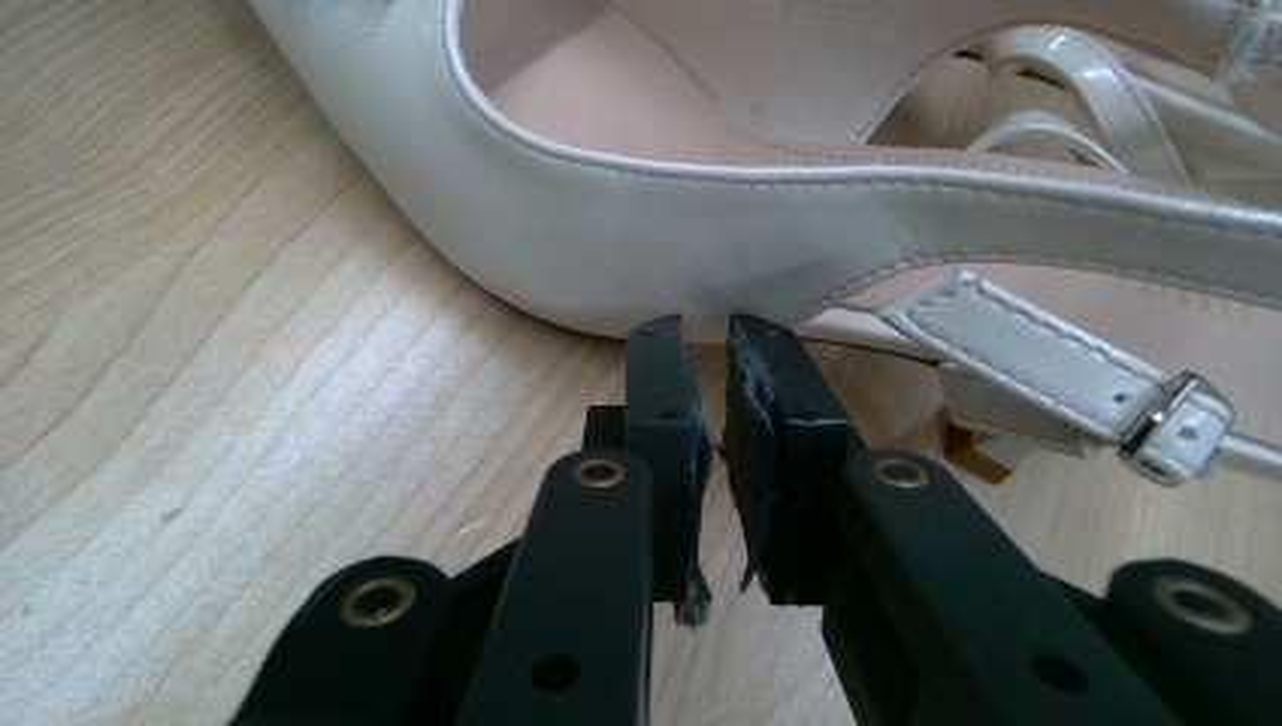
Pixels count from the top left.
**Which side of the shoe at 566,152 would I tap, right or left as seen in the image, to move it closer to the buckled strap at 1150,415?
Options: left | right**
left

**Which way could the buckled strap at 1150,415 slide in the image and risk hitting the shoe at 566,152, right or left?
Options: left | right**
left

